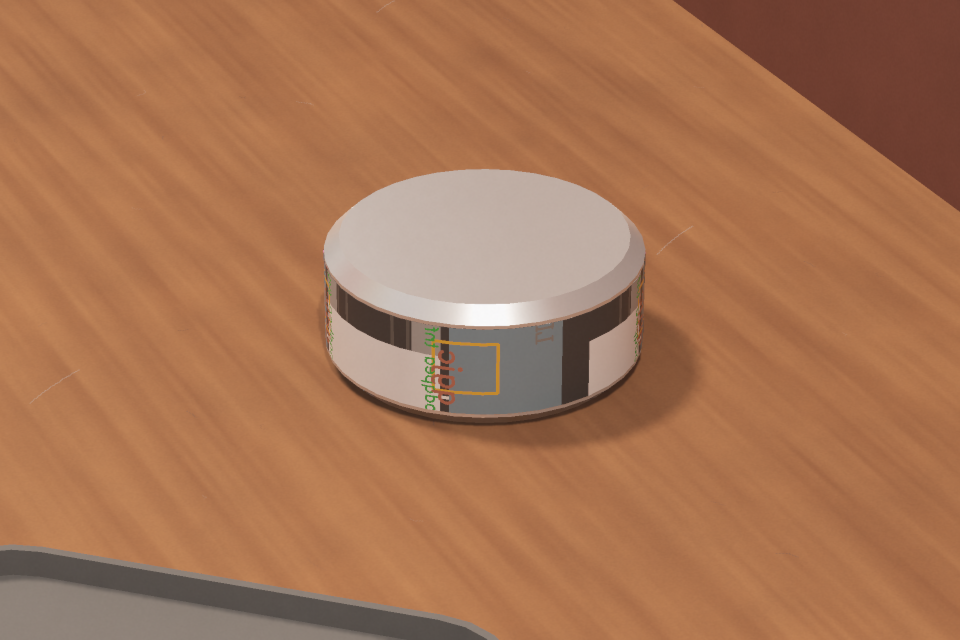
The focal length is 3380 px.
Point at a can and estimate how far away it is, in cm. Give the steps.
Position in the image: (484, 295)
Edges: (325, 296), (643, 296)
Size in the image = 643 - 325 = 318 px
Physical size ≈ 8.3 cm
Depth = focal length * physical size / size in the image = 3380 * 8.3 / 318 = 88.2 cm
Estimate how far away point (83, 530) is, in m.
0.831
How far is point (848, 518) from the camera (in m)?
0.836
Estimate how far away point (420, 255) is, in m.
0.882
